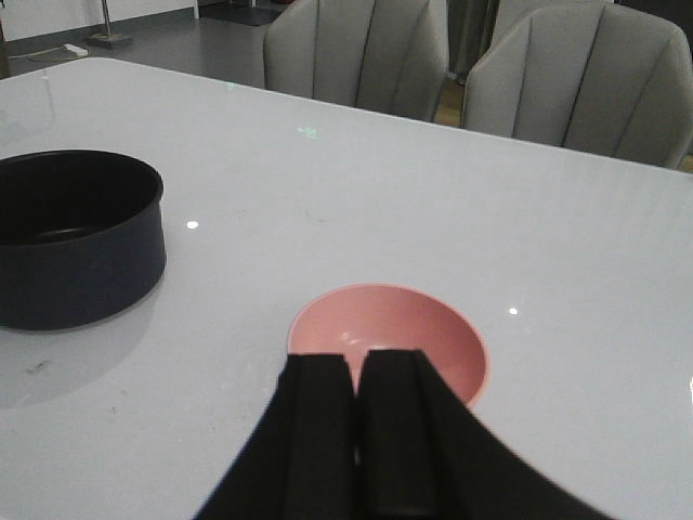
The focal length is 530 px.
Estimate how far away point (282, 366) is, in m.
0.40
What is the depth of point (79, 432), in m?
0.35
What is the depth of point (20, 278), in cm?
38.1
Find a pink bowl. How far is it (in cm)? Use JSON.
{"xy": [352, 320], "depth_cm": 40.7}
